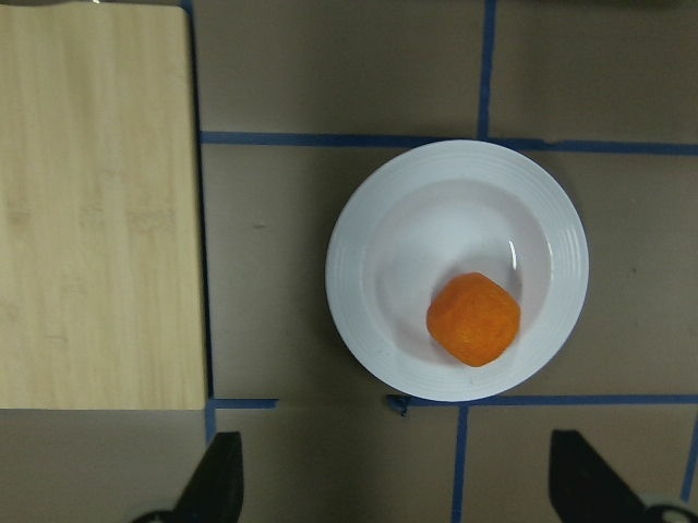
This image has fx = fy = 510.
If a label said the plate at pixel x=454, y=207 is shorter than the orange at pixel x=473, y=316, would the label be inaccurate?
yes
If only the left half of the picture were blacked out, would the orange at pixel x=473, y=316 be mostly blacked out too?
no
Swinging the camera to the left, is the orange at pixel x=473, y=316 lost from view later or earlier than the middle of the current shot?
earlier
